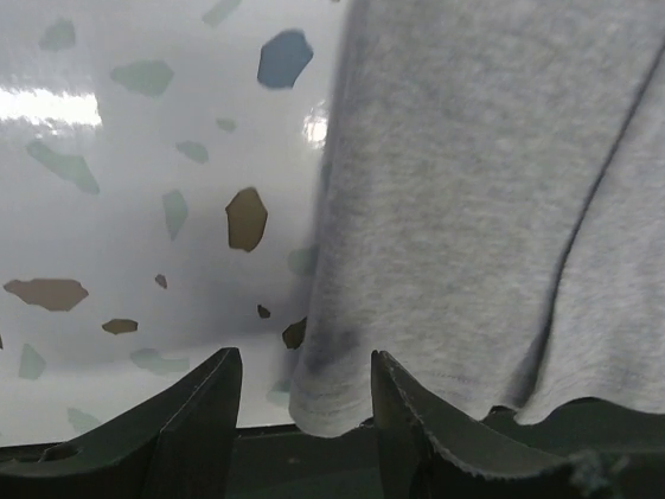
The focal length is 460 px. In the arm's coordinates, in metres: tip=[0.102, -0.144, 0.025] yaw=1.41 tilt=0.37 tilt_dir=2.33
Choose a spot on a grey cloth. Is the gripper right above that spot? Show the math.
Grey cloth: at (484, 112)
Where the gripper would land: (294, 325)
Error right in the image ≈ 0.059 m
Error up in the image ≈ 0.070 m
Image right, in the arm's axes = (cos(yaw), sin(yaw)) = (cos(1.41), sin(1.41)) = (0.160, 0.987)
Image up, in the arm's axes = (-sin(yaw), cos(yaw)) = (-0.987, 0.160)
Move = error right * image right + error up * image up = 0.059 * (0.160, 0.987) + 0.070 * (-0.987, 0.160) = (-0.060, 0.069) m
New position = tip + move = (0.102, -0.144) + (-0.060, 0.069) = (0.042, -0.075) m
Distance to move = sqrt((-0.060)^2 + 0.069^2) = 0.091 m
Lined up (within 0.02 m)? 0.091 >= 0.02, so no
